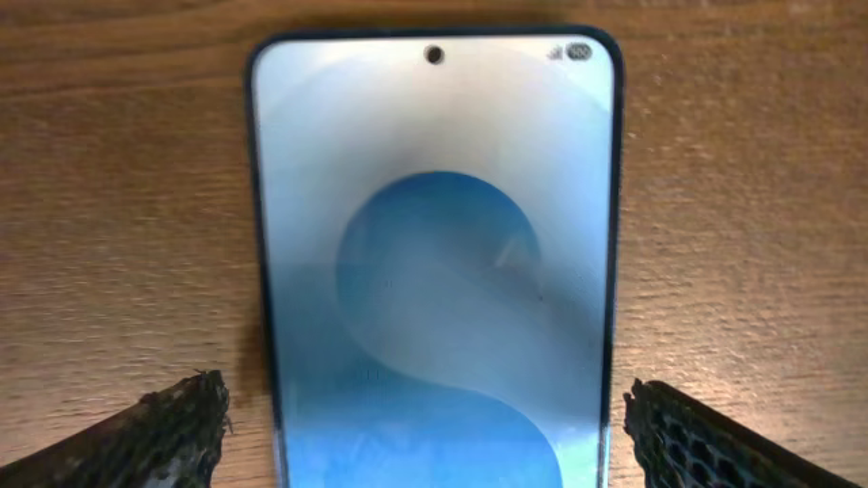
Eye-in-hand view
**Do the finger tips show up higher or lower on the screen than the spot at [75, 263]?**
lower

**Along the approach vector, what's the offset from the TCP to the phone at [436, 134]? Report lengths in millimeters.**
21

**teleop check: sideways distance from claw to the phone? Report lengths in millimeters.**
right: 1

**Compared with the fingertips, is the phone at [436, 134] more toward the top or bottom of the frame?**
top

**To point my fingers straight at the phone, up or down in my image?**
up

